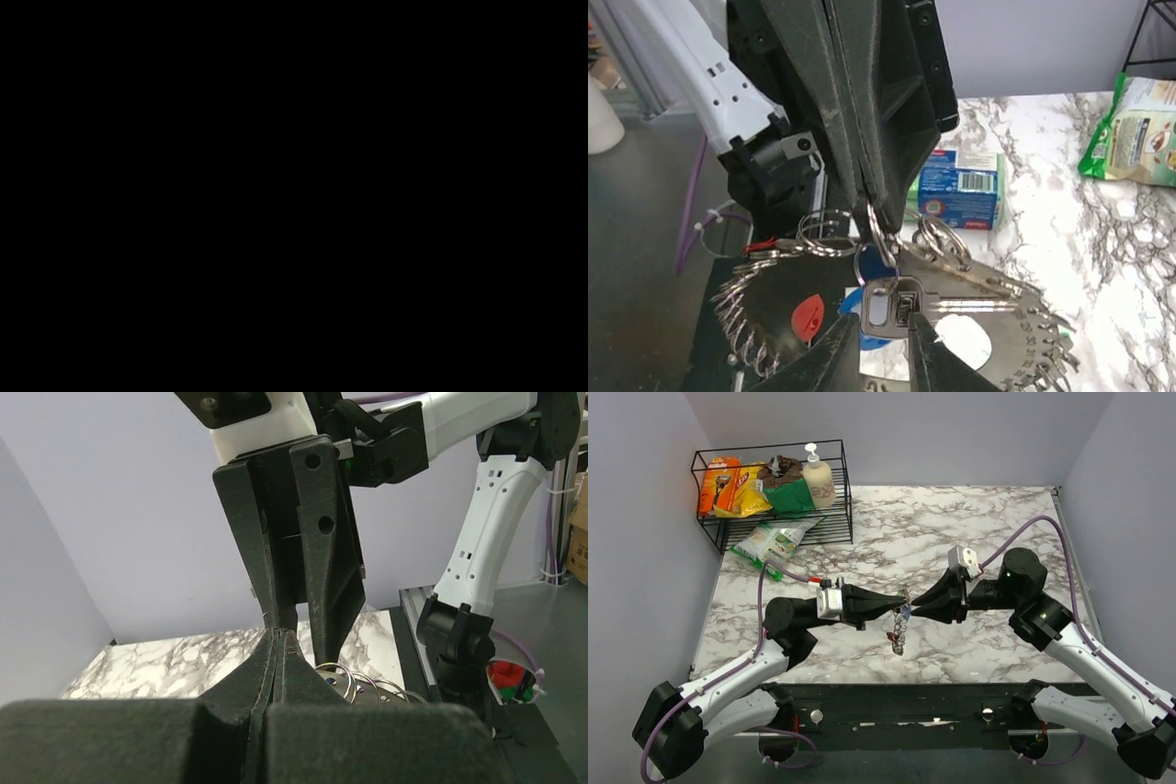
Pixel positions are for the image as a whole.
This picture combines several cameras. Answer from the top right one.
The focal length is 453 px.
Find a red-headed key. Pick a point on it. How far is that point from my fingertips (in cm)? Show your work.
Where the fingertips would meet: at (882, 323), depth ≈ 14.9 cm
Red-headed key: at (806, 320), depth ≈ 17.8 cm
Ahead = object depth − fingertip depth = 17.8 − 14.9 = 2.9 cm
Right of the fingertips ≈ -3.1 cm
Down from the fingertips ≈ 0.3 cm
Total distance = √(ahead² + right² + down²) = √(2.9² + (-3.1)² + 0.3²) = 4.3 cm
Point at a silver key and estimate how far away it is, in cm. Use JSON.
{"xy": [931, 303], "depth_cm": 15.8}
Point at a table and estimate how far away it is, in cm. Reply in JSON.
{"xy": [1127, 283], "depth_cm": 50.4}
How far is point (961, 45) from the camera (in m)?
0.679
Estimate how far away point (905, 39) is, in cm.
16.8
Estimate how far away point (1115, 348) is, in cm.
45.8
